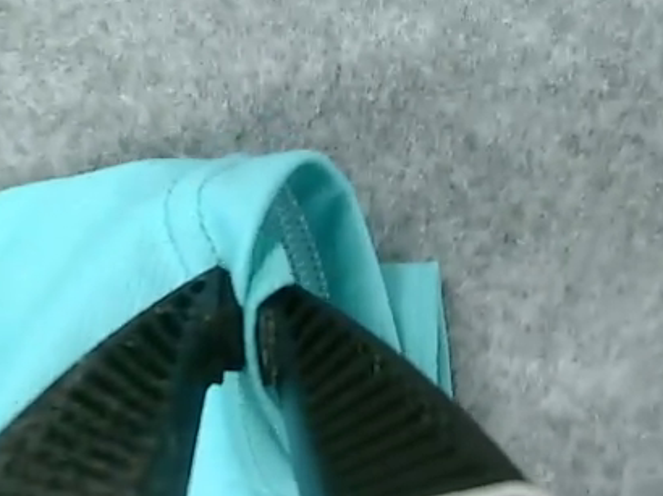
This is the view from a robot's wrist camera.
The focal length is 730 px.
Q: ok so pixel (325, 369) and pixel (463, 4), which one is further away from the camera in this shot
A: Pixel (463, 4).
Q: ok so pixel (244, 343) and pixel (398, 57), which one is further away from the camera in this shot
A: Pixel (398, 57).
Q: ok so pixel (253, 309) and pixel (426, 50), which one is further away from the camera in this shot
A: Pixel (426, 50).
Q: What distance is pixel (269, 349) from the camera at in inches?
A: 4.7 in.
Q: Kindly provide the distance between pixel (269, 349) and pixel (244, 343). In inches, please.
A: 0.4 in.
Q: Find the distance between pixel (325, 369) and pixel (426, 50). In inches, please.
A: 3.9 in.
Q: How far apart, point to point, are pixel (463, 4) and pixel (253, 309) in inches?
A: 3.8 in.
